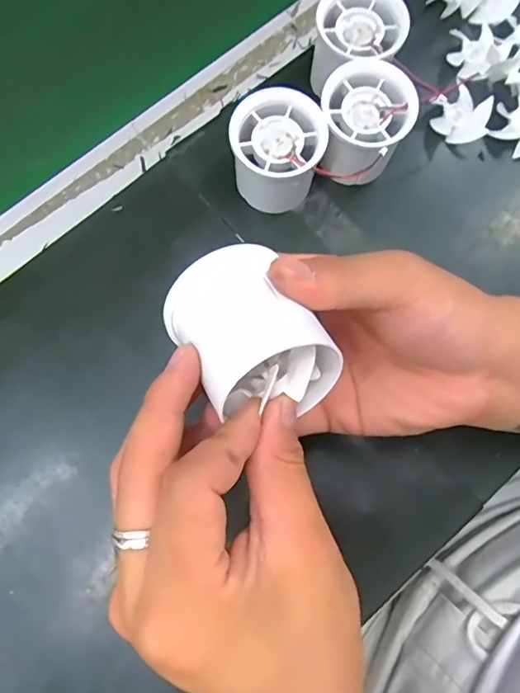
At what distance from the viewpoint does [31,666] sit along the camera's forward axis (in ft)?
0.918

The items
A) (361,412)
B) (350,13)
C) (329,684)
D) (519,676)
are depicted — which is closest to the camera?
(329,684)

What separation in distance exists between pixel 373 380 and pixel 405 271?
0.192ft

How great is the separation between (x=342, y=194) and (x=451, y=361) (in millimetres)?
167

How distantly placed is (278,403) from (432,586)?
276 millimetres

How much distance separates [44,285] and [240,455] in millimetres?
219

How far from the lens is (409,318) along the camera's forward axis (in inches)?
8.09

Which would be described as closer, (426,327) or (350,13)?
(426,327)

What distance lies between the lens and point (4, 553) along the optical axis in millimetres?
293

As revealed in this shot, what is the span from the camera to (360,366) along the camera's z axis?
24.2cm

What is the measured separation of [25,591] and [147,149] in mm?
287

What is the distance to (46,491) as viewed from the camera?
0.984 feet

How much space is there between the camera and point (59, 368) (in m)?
0.317

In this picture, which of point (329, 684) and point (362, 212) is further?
point (362, 212)

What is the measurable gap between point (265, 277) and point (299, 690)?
14.0cm

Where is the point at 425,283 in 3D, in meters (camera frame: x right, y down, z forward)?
(0.067, -0.026, 0.204)

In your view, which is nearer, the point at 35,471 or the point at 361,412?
the point at 361,412

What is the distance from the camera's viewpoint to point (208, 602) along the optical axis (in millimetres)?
147

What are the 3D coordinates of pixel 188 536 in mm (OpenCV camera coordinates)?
(-21, 57, 150)

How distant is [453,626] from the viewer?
345 millimetres

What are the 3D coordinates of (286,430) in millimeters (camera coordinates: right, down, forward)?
(10, 31, 184)

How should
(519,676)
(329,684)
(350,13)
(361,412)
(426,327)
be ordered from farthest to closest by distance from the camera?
1. (350,13)
2. (519,676)
3. (361,412)
4. (426,327)
5. (329,684)

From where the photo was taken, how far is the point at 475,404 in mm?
230
